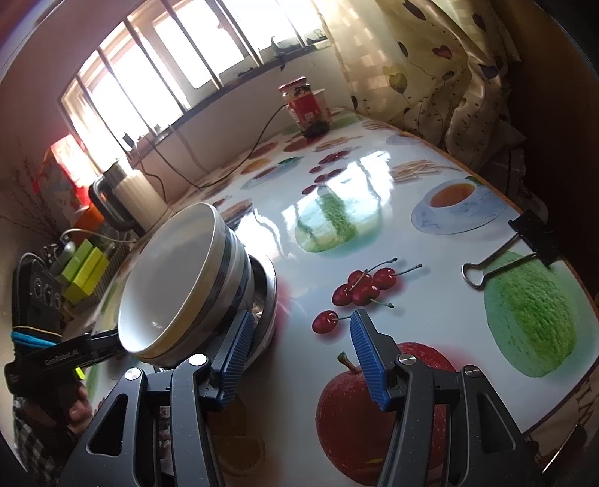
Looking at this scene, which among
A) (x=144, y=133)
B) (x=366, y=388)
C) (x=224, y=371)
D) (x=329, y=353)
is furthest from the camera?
(x=144, y=133)

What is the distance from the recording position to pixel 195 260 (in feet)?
0.52

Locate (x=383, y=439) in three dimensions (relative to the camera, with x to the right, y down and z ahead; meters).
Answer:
(0.044, 0.097, 0.085)

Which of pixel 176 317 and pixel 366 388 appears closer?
pixel 176 317

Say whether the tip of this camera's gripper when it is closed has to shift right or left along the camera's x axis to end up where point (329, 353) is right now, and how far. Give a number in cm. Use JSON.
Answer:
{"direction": "right", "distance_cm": 1.9}

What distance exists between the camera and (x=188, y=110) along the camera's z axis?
561 millimetres

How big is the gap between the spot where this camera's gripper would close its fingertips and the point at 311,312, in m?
0.04

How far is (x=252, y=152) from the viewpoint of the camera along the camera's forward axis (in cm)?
61.3

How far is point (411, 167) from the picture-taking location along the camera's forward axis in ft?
0.74

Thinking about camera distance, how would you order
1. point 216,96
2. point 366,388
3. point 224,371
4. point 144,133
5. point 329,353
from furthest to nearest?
point 144,133, point 216,96, point 329,353, point 366,388, point 224,371

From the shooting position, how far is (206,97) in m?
0.55

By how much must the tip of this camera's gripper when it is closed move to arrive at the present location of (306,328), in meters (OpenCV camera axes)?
(0.004, 0.017, 0.029)

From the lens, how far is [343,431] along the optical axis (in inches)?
3.85

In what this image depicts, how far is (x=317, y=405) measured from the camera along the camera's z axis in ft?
0.38

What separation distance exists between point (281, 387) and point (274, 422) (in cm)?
2.5

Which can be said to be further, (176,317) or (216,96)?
(216,96)

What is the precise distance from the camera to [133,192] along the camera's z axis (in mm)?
488

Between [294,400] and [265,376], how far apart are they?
0.03m

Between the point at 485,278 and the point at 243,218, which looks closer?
the point at 485,278

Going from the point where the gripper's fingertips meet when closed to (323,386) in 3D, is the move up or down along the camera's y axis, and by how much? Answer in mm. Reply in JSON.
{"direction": "down", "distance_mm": 44}

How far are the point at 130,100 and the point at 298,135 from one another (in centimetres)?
61.6

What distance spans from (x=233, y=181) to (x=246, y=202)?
0.16 meters

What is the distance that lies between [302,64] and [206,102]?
311 mm

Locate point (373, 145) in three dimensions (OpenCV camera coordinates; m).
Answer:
(0.111, -0.161, 0.302)

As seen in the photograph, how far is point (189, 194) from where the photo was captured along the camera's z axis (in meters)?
0.63

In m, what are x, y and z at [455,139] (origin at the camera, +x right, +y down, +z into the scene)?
(0.343, -0.250, 0.371)

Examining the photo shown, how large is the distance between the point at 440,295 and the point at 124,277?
62.4cm
